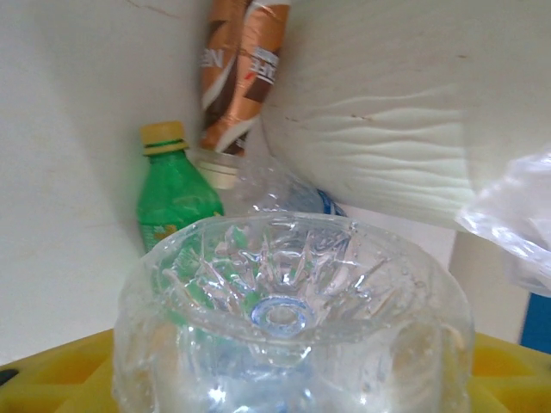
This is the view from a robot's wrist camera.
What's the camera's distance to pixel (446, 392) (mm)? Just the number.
62
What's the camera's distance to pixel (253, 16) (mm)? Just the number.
239
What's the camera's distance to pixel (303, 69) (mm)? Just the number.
267
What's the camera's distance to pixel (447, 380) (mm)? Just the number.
61
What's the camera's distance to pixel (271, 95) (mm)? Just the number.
302
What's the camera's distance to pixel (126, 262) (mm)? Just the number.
258
